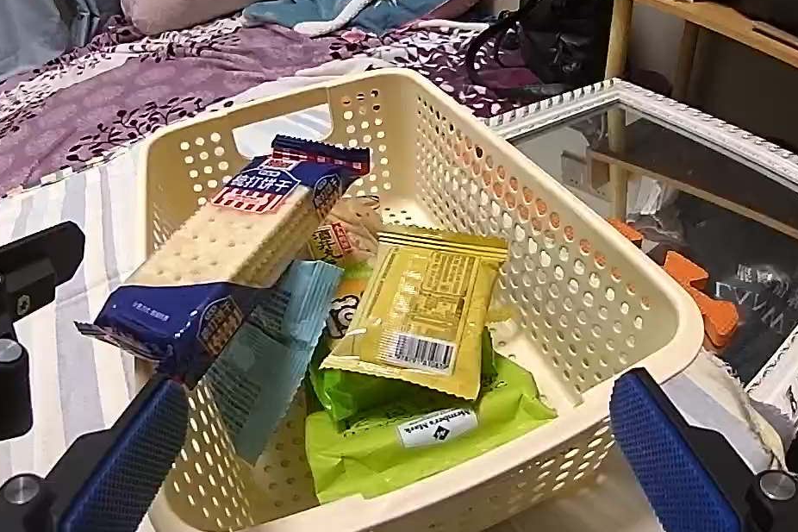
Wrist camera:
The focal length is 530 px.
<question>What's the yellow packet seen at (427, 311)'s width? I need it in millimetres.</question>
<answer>48 millimetres, roughly.</answer>
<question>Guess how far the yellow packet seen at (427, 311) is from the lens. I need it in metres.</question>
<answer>It's 0.187 metres away.</answer>
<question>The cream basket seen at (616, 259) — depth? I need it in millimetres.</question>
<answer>Close to 203 millimetres.</answer>
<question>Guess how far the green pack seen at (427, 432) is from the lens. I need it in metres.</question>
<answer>Around 0.161 metres.</answer>
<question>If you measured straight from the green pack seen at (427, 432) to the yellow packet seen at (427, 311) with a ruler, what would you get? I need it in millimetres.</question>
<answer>About 44 millimetres, straight-line.</answer>
